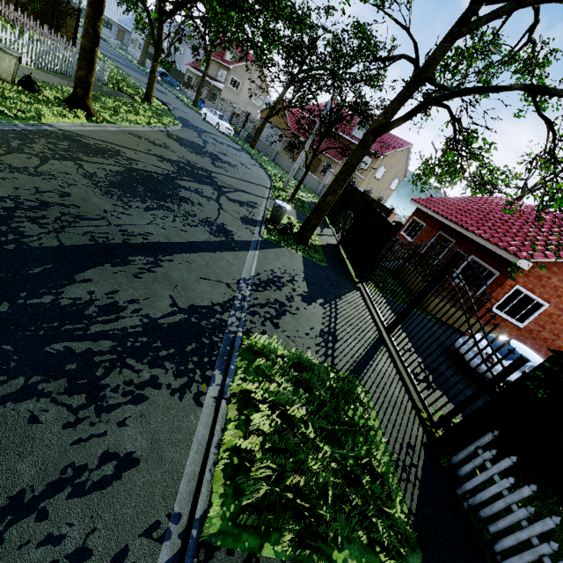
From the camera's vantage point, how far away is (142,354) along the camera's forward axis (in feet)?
12.6

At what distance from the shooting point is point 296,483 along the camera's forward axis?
133 inches

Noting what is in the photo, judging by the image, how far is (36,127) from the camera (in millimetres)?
7848

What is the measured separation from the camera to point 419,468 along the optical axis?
4605 mm

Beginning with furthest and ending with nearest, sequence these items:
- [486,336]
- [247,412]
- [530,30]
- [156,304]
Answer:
[530,30]
[486,336]
[156,304]
[247,412]

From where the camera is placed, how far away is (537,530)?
3.62 meters

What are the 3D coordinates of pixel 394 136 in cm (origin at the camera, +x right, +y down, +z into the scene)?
(1469, -1881, 3659)

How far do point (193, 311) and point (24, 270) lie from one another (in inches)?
94.5

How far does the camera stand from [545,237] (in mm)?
12383

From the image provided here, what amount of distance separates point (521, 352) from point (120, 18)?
3188 inches

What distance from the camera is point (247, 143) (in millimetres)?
31344

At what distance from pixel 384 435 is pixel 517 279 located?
34.9 feet

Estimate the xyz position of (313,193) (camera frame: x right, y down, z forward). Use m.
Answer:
(3.03, -8.33, 26.53)

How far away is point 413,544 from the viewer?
11.5 feet

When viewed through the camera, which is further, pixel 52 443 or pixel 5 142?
pixel 5 142

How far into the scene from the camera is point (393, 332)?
7992mm

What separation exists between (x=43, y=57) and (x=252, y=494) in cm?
1805

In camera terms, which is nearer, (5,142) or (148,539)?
(148,539)

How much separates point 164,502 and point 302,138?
38.8 metres

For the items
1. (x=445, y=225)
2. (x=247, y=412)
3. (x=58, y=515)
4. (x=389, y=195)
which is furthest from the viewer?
(x=389, y=195)

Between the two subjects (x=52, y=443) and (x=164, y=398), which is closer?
(x=52, y=443)

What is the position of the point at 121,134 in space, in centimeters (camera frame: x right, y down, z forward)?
(-639, -589, 1126)

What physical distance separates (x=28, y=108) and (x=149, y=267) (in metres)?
7.57
